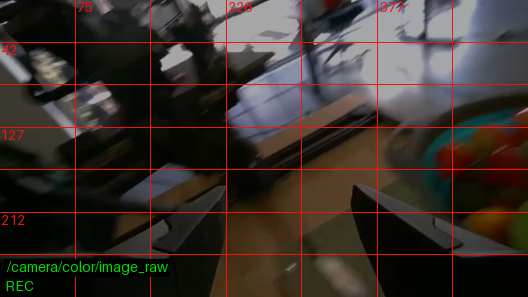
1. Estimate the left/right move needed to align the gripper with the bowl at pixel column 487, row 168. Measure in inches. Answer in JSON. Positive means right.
{"right_in": 6.5}
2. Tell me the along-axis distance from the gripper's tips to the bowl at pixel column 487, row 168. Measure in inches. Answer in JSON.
{"estimate_in": 3.9}
